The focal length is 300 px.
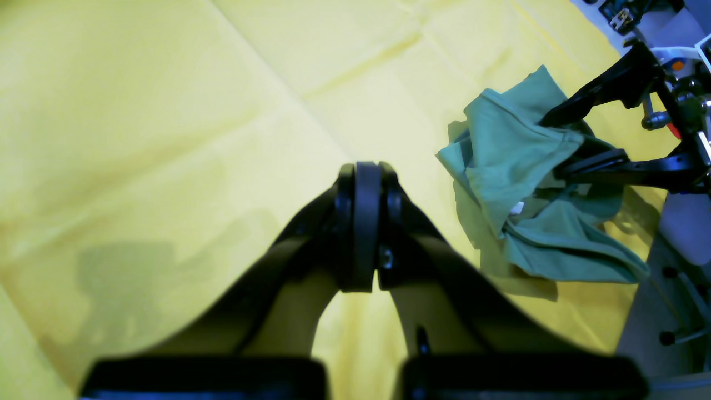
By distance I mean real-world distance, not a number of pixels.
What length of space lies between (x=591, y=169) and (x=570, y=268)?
0.096 meters

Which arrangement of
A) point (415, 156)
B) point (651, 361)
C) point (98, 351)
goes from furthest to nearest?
point (651, 361), point (415, 156), point (98, 351)

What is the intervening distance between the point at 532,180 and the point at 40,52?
41.6 centimetres

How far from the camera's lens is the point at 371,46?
1.096 ft

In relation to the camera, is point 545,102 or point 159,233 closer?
point 159,233

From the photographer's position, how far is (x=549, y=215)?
307 millimetres

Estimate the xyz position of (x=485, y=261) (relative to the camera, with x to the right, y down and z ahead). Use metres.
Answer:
(0.118, 0.055, 0.287)

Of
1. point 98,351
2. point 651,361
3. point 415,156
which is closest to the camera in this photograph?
point 98,351

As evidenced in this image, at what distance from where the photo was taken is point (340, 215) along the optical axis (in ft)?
0.312

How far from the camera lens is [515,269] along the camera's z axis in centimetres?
29.5

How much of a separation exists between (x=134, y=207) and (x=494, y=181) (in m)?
0.293

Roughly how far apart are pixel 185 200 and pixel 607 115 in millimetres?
572

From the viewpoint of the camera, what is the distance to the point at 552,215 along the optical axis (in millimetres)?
307

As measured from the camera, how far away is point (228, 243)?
218mm

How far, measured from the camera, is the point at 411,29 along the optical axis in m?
0.367

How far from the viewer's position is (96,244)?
0.195 metres

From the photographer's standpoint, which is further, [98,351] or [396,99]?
[396,99]

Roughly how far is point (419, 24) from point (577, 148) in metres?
0.234

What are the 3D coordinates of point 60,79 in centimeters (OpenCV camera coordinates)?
(-22.6, -9.3, 22.2)

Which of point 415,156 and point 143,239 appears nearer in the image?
point 143,239

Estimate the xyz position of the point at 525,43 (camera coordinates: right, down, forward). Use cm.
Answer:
(24.1, -23.4, 43.9)

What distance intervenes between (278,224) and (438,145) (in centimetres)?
18.4

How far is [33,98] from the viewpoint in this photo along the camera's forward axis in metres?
0.212
